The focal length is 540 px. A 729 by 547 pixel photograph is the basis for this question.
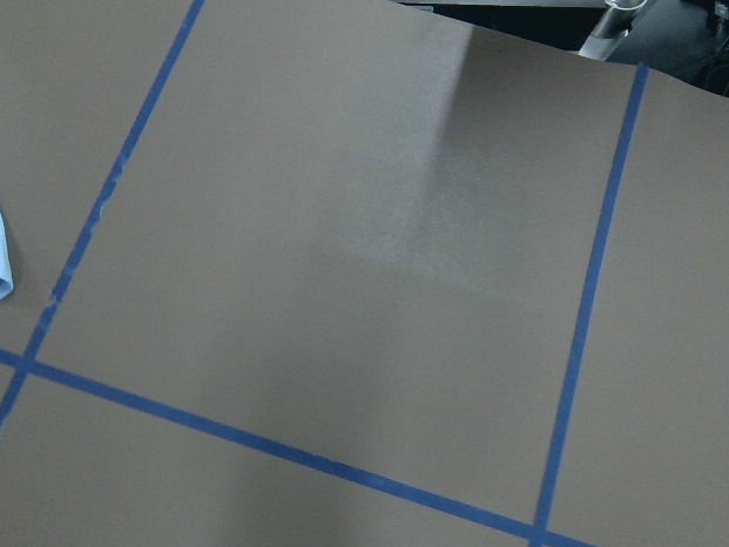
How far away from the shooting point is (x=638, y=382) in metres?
0.417

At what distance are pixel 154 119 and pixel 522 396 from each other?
381mm

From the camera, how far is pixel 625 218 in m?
0.450

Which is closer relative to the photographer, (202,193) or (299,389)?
(299,389)

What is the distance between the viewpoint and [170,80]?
477mm

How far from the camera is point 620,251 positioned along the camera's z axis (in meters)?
0.443

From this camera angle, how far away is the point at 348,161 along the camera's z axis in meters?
0.460

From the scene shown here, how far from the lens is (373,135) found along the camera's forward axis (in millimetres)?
467

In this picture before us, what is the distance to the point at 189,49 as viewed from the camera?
1.592ft

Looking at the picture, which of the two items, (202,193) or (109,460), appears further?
(202,193)

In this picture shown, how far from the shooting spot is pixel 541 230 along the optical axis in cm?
44.7

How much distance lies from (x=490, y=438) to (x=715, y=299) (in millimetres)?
216

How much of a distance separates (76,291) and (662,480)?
1.540 ft

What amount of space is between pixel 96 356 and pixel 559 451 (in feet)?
1.171

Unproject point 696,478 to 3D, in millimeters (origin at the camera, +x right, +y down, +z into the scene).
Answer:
(247, 152, 401)

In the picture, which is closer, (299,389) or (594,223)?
(299,389)

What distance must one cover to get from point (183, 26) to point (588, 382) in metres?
0.461

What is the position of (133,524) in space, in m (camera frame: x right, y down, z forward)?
(-0.165, 0.179, 0.388)

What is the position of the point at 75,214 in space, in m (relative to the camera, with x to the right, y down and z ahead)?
(-0.236, -0.049, 0.445)

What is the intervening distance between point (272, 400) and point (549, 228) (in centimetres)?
26.2

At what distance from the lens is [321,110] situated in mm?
472
